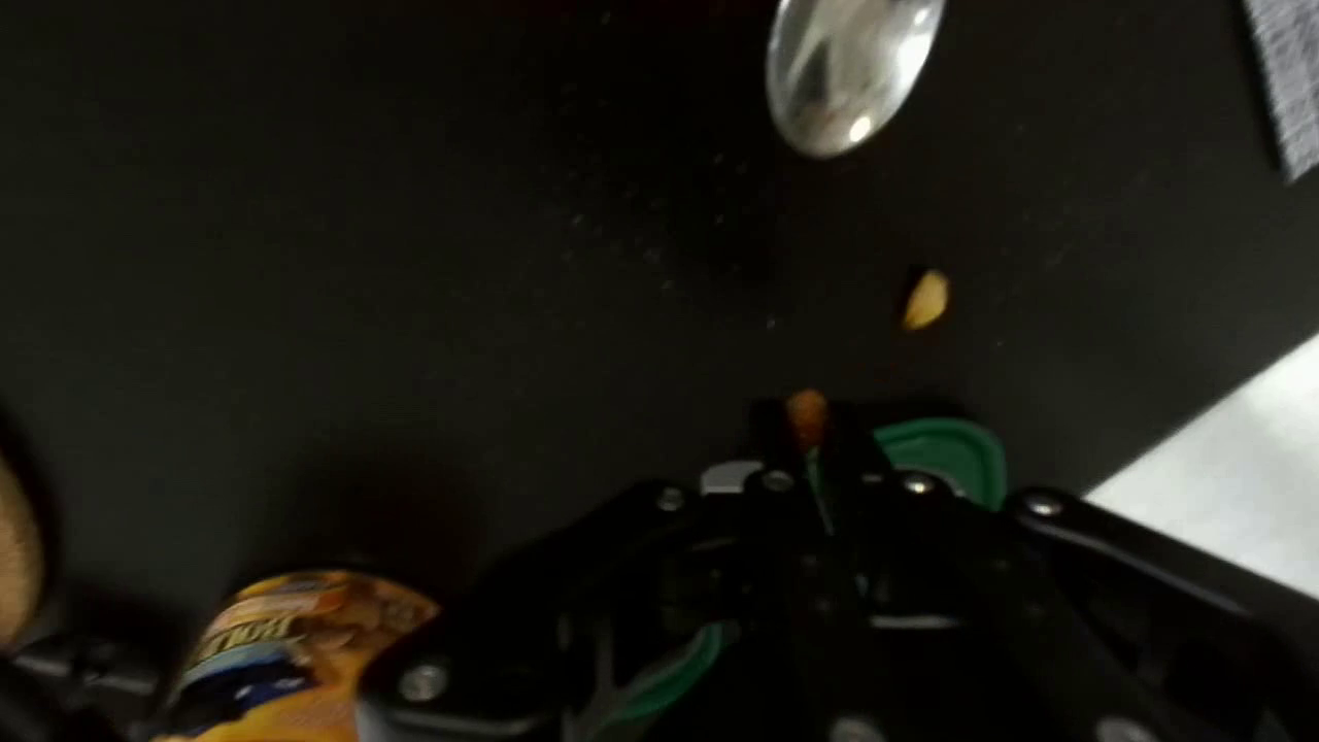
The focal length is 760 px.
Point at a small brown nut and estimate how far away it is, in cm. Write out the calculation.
Location: (927, 302)
Endpoints: (921, 328), (936, 270)
Size in the image = sqrt((936 - 921)^2 + (328 - 270)^2) = 60 px
True size ≈ 1.6 cm
Depth = focal length * true size / size in the image = 760 * 1.6 / 60 = 20.3 cm
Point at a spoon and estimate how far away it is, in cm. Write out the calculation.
Location: (849, 44)
Endpoints: (767, 79), (915, 79)
Size in the image = 915 - 767 = 148 px
True size ≈ 3.0 cm
Depth = focal length * true size / size in the image = 760 * 3.0 / 148 = 15.4 cm
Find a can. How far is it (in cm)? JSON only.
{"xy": [304, 627], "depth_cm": 21.6}
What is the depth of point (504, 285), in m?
0.189
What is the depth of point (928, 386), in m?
0.219
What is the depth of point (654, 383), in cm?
21.0
